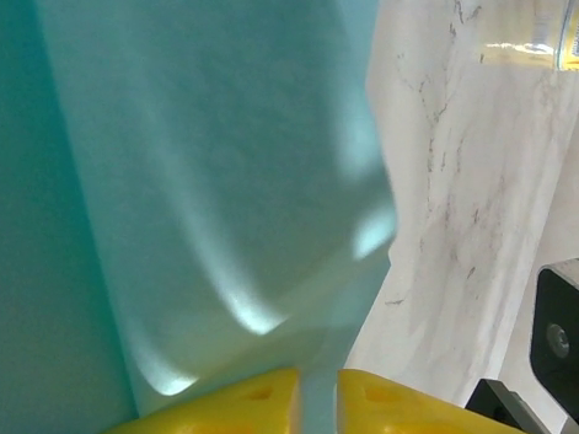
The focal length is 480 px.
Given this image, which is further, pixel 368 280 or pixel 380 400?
pixel 368 280

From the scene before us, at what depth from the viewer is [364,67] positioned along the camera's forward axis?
102 mm

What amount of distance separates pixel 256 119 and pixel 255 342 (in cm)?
4.0

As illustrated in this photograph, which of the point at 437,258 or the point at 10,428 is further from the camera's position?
the point at 437,258

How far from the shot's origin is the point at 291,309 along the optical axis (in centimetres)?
9.5

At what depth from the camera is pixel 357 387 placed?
78 millimetres

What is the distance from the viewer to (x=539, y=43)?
263 mm

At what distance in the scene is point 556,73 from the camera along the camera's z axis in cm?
34.9

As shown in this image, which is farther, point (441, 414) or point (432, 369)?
point (432, 369)

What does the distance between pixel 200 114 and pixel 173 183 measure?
0.011 meters

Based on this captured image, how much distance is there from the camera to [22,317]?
0.053 m

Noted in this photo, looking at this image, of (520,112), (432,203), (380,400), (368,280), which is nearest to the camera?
(380,400)

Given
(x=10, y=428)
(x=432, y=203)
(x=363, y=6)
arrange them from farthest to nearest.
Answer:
(x=432, y=203) → (x=363, y=6) → (x=10, y=428)

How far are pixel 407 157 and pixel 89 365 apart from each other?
0.334 ft

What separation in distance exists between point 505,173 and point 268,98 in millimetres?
232

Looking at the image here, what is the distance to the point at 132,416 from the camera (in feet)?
0.229

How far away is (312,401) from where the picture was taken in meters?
0.104

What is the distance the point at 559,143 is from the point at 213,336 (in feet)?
1.715

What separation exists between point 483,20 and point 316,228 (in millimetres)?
113

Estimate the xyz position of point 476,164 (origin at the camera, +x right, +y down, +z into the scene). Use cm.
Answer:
(8.1, -2.3, 20.6)

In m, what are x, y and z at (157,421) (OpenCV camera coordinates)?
(-0.019, 0.029, 0.069)

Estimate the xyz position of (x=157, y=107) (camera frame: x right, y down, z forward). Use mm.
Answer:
(-17, -14, 63)

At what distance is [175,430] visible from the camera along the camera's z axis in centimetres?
6.7
